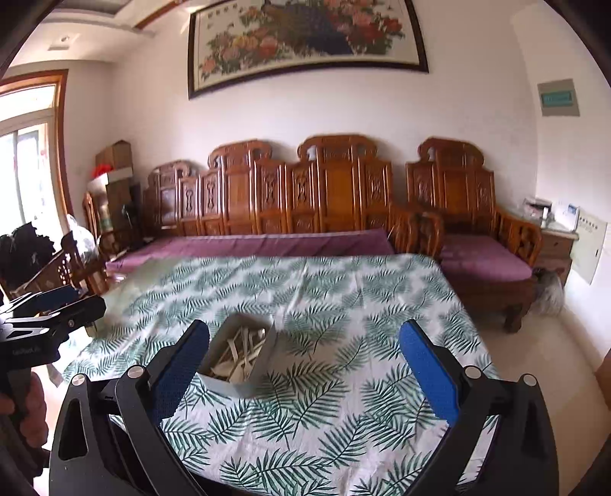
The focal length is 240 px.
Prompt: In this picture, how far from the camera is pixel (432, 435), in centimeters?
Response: About 26.5 centimeters from the camera.

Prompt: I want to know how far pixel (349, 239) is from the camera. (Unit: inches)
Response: Approximately 53.9 inches.

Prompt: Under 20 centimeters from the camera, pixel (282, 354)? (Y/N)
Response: N

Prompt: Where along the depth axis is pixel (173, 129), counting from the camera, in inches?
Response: Roughly 61.1 inches from the viewpoint.

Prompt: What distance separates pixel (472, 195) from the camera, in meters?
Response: The camera is 1.262 meters from pixel (472, 195).

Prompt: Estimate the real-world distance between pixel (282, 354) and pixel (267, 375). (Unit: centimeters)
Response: Around 6.7 centimeters, point to point.

